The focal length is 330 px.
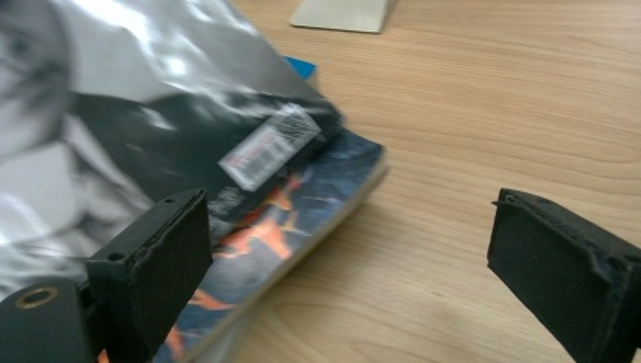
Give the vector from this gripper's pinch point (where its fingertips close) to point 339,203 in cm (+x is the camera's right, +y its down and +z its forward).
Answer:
(-0.1, 0.2, 1.6)

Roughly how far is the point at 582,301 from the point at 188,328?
0.108 meters

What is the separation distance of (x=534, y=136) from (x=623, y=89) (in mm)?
60

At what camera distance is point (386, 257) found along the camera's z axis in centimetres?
16.1

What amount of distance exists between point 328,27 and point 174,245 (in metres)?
0.243

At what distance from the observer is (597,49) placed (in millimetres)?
204

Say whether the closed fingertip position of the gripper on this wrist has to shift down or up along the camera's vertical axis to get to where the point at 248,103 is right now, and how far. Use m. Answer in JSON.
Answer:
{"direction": "up", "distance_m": 0.041}

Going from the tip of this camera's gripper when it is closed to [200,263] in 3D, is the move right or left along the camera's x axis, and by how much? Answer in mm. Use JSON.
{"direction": "left", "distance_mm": 41}

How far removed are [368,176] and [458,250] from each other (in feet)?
0.207

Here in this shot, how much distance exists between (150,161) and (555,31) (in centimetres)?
26.1

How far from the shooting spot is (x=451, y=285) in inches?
5.87

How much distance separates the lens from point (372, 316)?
148 millimetres

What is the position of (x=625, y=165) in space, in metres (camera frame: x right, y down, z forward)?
(0.152, -0.008, 0.162)

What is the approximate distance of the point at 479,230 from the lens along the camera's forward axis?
159 millimetres

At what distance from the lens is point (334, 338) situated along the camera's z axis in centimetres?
14.7

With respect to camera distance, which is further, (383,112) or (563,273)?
(383,112)

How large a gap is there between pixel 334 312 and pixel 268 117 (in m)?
0.094

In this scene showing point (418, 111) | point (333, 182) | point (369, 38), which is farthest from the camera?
point (369, 38)

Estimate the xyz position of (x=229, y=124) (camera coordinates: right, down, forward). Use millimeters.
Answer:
(-39, -24, 142)

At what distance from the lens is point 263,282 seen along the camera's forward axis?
0.117 metres

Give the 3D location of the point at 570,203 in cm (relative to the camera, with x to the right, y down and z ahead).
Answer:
(12.1, 1.1, 15.8)

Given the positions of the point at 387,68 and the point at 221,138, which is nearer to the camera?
the point at 221,138

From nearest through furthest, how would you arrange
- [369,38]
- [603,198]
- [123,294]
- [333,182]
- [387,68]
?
[123,294]
[333,182]
[603,198]
[387,68]
[369,38]

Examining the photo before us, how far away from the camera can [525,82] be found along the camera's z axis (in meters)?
0.201

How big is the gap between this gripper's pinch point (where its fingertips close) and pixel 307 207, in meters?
0.022

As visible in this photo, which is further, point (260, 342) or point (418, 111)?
point (418, 111)

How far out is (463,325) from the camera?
14.0 centimetres
